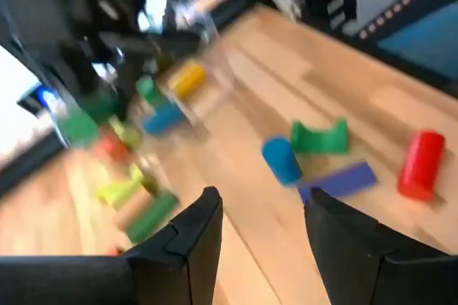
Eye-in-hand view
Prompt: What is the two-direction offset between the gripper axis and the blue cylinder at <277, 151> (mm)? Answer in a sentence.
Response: In the gripper's own frame, pointing the fingers straight at the blue cylinder at <277, 151> calls for a shift of 29 mm to the right and 34 mm down.

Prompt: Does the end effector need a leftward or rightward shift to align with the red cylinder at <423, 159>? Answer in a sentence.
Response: I'm going with right.

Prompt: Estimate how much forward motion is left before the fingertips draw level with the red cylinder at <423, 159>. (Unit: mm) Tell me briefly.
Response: 134 mm along the approach axis.

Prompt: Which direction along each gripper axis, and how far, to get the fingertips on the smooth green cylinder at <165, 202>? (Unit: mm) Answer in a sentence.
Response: You'd move 103 mm to the left, 123 mm down and 214 mm forward.

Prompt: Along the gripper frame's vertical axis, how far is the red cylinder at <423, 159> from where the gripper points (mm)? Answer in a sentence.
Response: The TCP, moving up or down in the end effector's frame to center on the red cylinder at <423, 159>, needs to go 33 mm down.

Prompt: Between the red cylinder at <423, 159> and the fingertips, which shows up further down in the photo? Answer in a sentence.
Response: The fingertips are further down in the photo.

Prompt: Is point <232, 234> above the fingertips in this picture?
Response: No.

